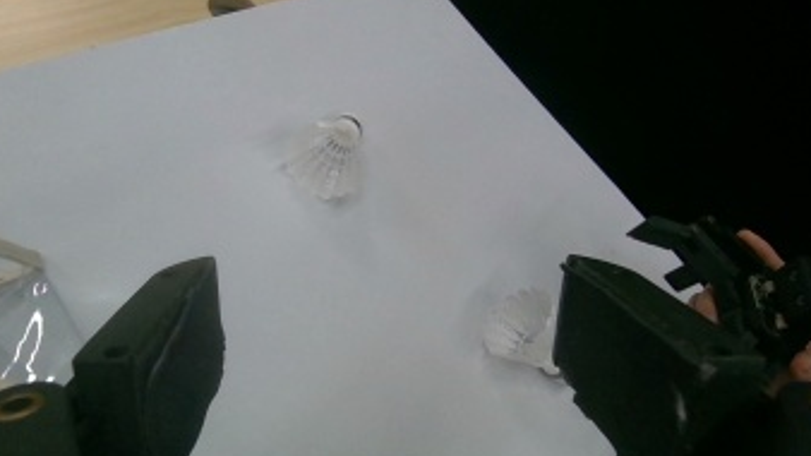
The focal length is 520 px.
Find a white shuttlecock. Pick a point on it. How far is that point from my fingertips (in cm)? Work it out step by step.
Where the fingertips would meet: at (383, 293), depth: about 11.4 cm
White shuttlecock: at (322, 169), depth: about 42.4 cm
Ahead = object depth - fingertip depth = 42.4 - 11.4 = 31.0 cm
Right of the fingertips: about -2.3 cm
Down from the fingertips: about -8.1 cm
Distance = sqrt(ahead^2 + right^2 + down^2) = sqrt(31.0^2 + (-2.3)^2 + (-8.1)^2) = 32.1 cm
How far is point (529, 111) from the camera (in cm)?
56.7
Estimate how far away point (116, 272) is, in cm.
32.7
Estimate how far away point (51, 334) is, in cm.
29.6
